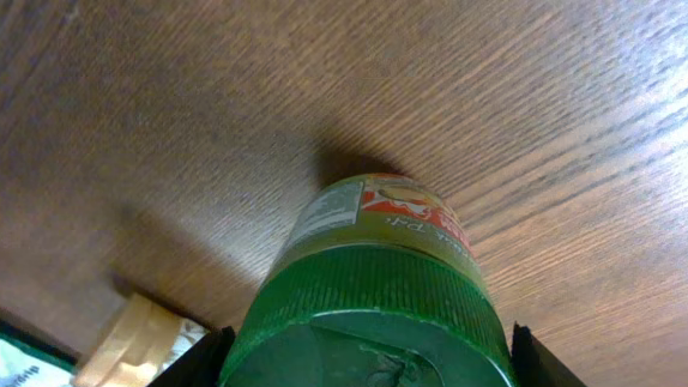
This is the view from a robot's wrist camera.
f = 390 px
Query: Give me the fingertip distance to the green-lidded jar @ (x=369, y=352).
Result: 0.6 inches.
